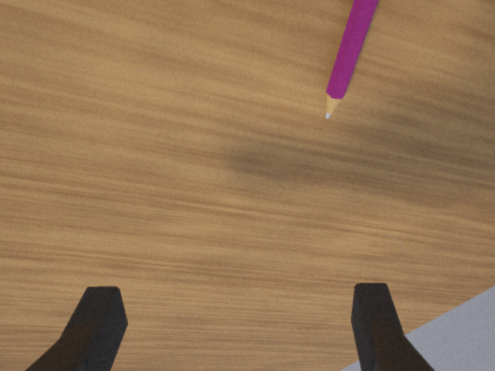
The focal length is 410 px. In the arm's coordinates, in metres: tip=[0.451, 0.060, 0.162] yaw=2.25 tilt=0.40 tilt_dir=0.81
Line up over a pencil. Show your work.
Pencil: pixel (361, 13)
Where the gripper would land: (236, 113)
Error right in the image: about 0.041 m
Error up in the image: about 0.046 m
Image right, in the arm's axes = (cos(yaw), sin(yaw)) = (cos(2.25), sin(2.25)) = (-0.628, 0.778)
Image up, in the arm's axes = (-sin(yaw), cos(yaw)) = (-0.778, -0.628)
Move = error right * image right + error up * image up = 0.041 * (-0.628, 0.778) + 0.046 * (-0.778, -0.628) = (-0.062, 0.003) m
Target = tip + move = (0.451, 0.060) + (-0.062, 0.003) = (0.389, 0.063) m
Distance to move = sqrt((-0.062)^2 + 0.003^2) = 0.062 m
Lined up already (within 0.02 m)? 0.062 >= 0.02, so no
